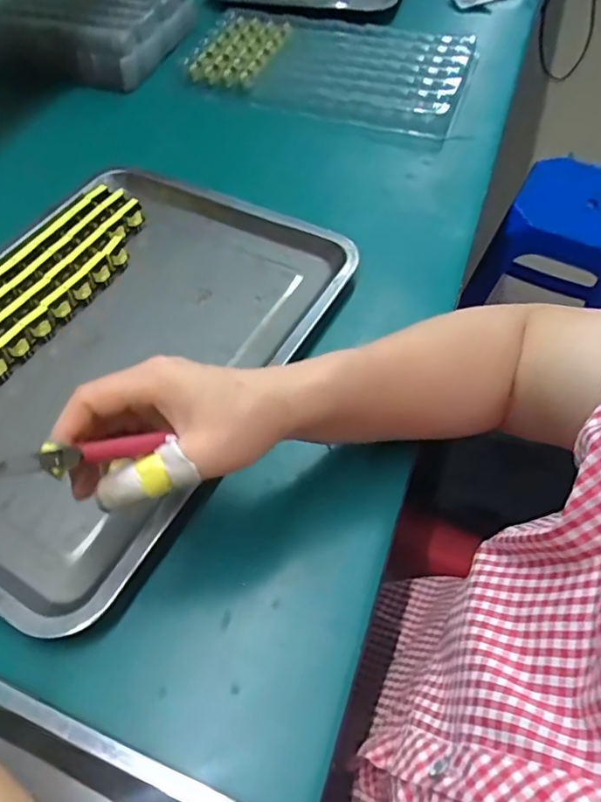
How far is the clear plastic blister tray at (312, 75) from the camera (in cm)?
70.8
